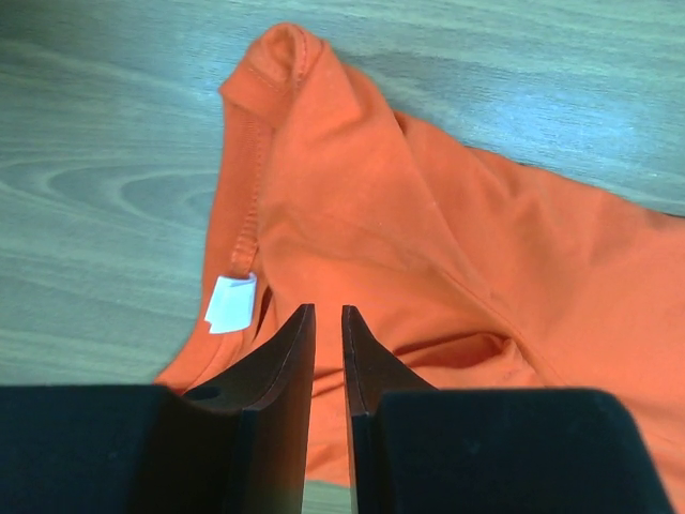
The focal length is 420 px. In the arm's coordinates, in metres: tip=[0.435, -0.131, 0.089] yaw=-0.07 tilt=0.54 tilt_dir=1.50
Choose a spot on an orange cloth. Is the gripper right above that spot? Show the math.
Orange cloth: at (498, 272)
Going straight down, the gripper lands at: (331, 269)
Error right in the image ≈ 0.078 m
Error up in the image ≈ -0.002 m
Image right, in the arm's axes = (cos(yaw), sin(yaw)) = (cos(-0.07), sin(-0.07)) = (0.998, -0.070)
Image up, in the arm's axes = (-sin(yaw), cos(yaw)) = (0.070, 0.998)
Move = error right · image right + error up · image up = 0.078 · (0.998, -0.070) + (-0.002) · (0.070, 0.998) = (0.078, -0.007) m
Goal = tip + move = (0.435, -0.131) + (0.078, -0.007) = (0.513, -0.138) m
Length of the move = √(0.078² + (-0.007)²) = 0.078 m
Lined up (within 0.02 m)? 0.078 ≥ 0.02, so no
